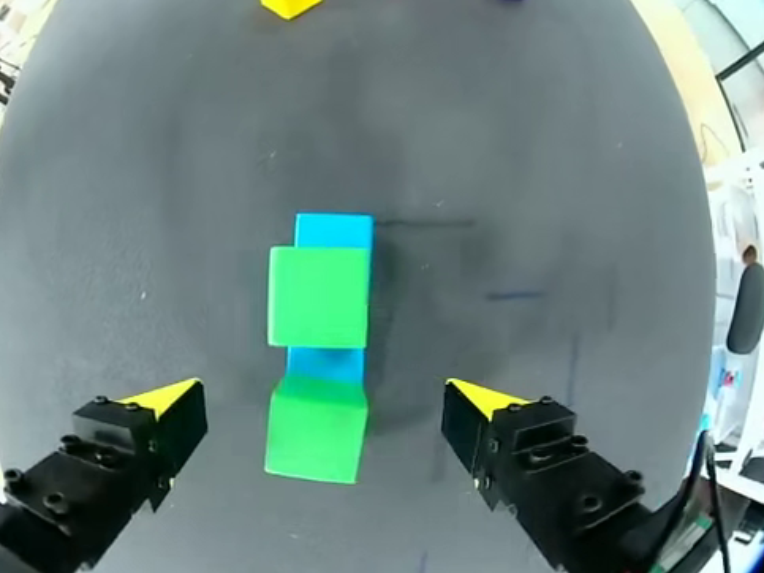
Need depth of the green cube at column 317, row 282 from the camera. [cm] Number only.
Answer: 9.9
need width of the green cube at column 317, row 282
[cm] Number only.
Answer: 2.9
